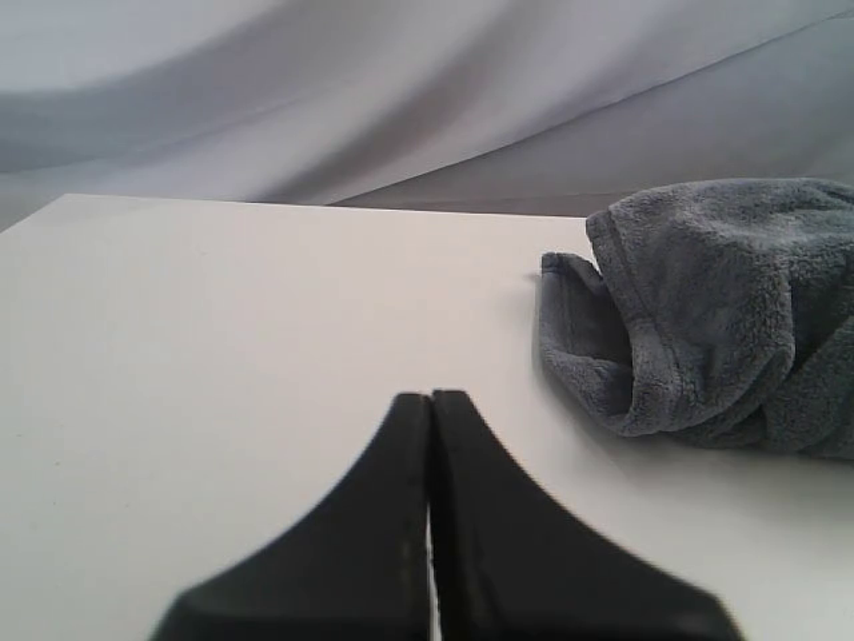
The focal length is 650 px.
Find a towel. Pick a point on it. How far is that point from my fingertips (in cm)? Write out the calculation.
Where the fingertips would meet: at (433, 466), depth ≈ 12.0 cm
Towel: at (707, 334), depth ≈ 34.4 cm
Forward = object depth - fingertip depth = 34.4 - 12.0 = 22.4 cm
Right of the fingertips ≈ 14.6 cm
Down from the fingertips ≈ -0.9 cm
Total distance = sqrt(forward^2 + right^2 + down^2) = sqrt(22.4^2 + 14.6^2 + (-0.9)^2) = 26.8 cm
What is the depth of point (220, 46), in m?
0.967
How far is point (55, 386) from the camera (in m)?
0.422
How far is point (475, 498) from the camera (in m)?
0.080
